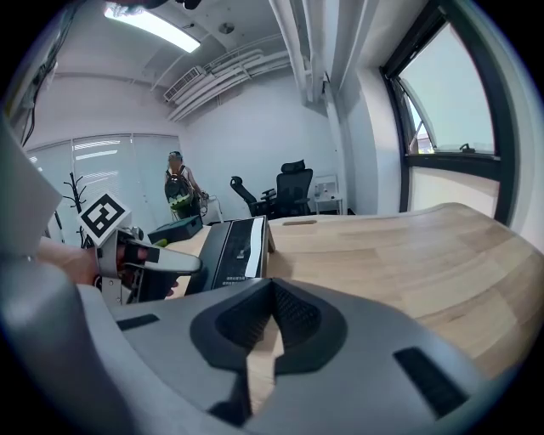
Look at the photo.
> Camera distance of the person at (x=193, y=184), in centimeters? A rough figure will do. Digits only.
162
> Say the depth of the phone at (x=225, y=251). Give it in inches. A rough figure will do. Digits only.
8
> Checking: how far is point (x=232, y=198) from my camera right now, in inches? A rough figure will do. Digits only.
104
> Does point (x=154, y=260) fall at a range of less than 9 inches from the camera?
Yes
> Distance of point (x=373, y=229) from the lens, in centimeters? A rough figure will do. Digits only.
28
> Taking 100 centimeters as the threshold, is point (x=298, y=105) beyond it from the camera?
Yes
